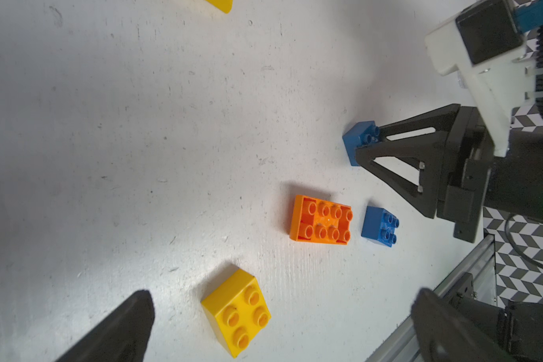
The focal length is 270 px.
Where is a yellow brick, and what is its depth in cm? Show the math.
Location: (236, 309)
Opposite edges: (218, 287), (257, 333)
Size in pixels = sqrt((257 - 218)^2 + (333 - 287)^2) = 60 px
Physical size ≈ 3.7 cm
Depth = focal length * physical size / size in pixels = 270 * 3.7 / 60 = 16.6 cm
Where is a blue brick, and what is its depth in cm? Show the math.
Location: (382, 222)
Opposite edges: (363, 222), (395, 229)
Size in pixels = sqrt((395 - 363)^2 + (229 - 222)^2) = 33 px
Physical size ≈ 3.5 cm
Depth = focal length * physical size / size in pixels = 270 * 3.5 / 33 = 28.6 cm
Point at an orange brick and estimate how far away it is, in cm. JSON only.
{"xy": [321, 219], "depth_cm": 22.1}
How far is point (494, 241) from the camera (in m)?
0.614
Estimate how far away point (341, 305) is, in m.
0.261
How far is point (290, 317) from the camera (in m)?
0.216
